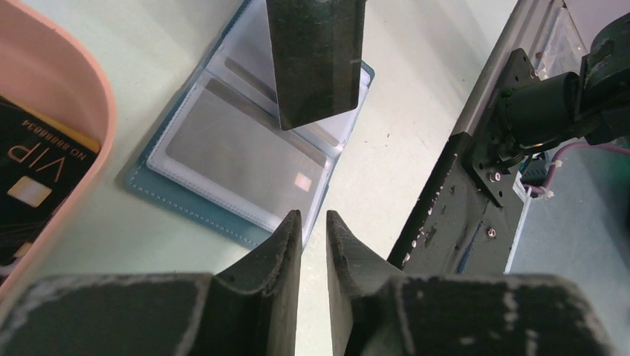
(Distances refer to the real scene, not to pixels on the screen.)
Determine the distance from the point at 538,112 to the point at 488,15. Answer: About 14.5 centimetres apart.
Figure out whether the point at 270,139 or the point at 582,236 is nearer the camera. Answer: The nearer one is the point at 270,139.
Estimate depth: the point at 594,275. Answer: I'd say 43.0 centimetres.
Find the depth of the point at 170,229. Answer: Estimated at 16.0 centimetres.
